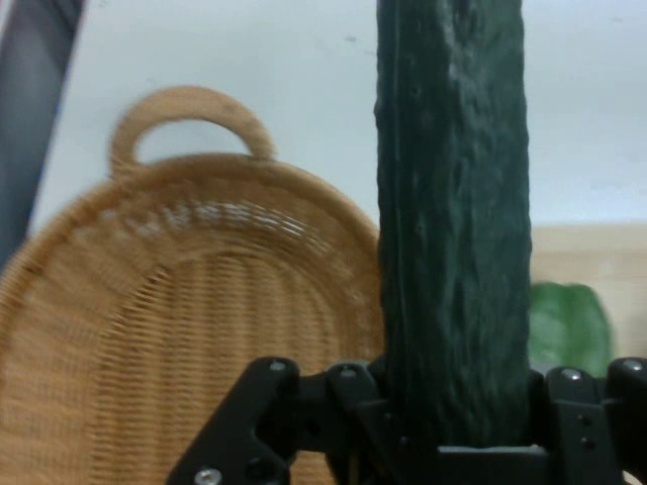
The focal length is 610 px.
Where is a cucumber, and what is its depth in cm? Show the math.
Location: (454, 223)
Opposite edges: (380, 224), (530, 220)
Apparent span = sqrt((530 - 380)^2 + (224 - 220)^2) = 150 px
Real span: about 3.1 cm
Distance = focal length * real span / apparent span = 610 * 3.1 / 150 = 12.6 cm
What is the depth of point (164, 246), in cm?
45.2
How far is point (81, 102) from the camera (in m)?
0.53
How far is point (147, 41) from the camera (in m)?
0.55
